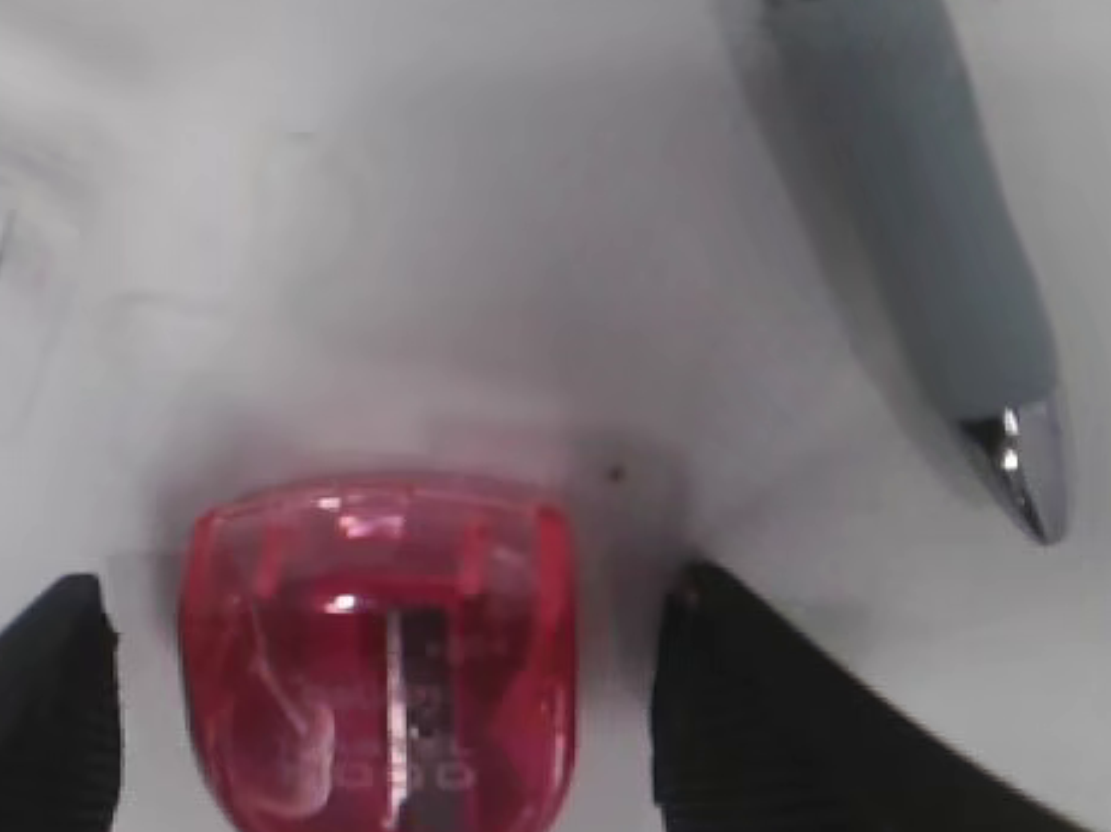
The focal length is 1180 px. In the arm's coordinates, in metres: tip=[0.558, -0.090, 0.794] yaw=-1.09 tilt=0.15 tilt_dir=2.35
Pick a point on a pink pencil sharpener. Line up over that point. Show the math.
Pink pencil sharpener: pixel (381, 686)
Where the gripper would land: (380, 605)
Gap right in the picture ≈ 0.001 m
Gap up in the picture ≈ 0.000 m
Picture right, in the arm's axes = (cos(yaw), sin(yaw)) = (cos(-1.09), sin(-1.09)) = (0.462, -0.887)
Picture up, in the arm's axes = (-sin(yaw), cos(yaw)) = (0.887, 0.462)
Move = gap right · picture right + gap up · picture up = 0.001 · (0.462, -0.887) + 0.000 · (0.887, 0.462) = (0.000, -0.001) m
Goal = tip + move = (0.558, -0.090) + (0.000, -0.001) = (0.558, -0.091) m
Length of the move = √(0.000² + (-0.001)²) = 0.001 m
Already lined up (within 0.02 m)? 0.001 < 0.02, so yes
